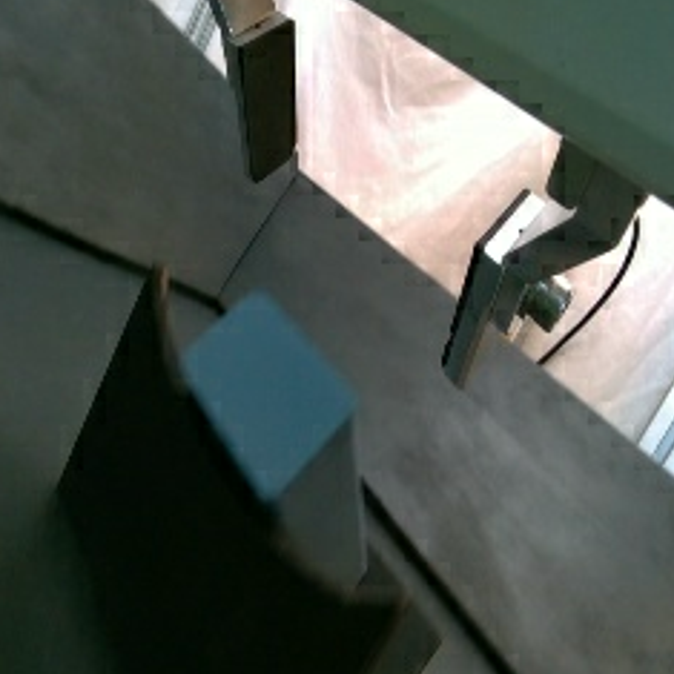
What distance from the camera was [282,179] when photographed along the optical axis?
577mm

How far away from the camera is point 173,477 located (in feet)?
0.449

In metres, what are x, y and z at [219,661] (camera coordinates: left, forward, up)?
(0.032, 0.119, -0.065)

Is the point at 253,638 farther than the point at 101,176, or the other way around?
the point at 101,176

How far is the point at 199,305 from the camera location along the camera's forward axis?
0.439 meters

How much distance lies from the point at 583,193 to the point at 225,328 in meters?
0.102

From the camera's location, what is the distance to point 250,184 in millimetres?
521

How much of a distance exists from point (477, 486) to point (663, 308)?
283 millimetres

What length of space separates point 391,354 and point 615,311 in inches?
10.33

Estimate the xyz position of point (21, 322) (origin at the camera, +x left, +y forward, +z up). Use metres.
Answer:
(0.164, 0.227, 0.006)

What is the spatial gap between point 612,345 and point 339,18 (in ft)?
1.949

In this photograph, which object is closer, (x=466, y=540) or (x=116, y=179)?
(x=466, y=540)

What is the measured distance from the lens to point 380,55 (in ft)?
2.407

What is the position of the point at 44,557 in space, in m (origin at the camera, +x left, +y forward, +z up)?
(0.095, 0.142, -0.054)

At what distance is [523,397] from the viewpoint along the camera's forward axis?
403mm

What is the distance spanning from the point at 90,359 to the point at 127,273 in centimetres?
14.8

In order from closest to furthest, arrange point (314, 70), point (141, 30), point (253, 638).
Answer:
point (253, 638), point (141, 30), point (314, 70)

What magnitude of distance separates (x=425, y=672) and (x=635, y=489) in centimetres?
22.9

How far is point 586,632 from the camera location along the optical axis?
0.294 metres

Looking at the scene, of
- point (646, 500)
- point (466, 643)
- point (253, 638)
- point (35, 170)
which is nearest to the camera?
point (253, 638)

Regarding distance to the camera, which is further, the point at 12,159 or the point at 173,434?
the point at 12,159

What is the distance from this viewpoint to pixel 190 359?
13.8 centimetres

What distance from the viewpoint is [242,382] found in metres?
0.131
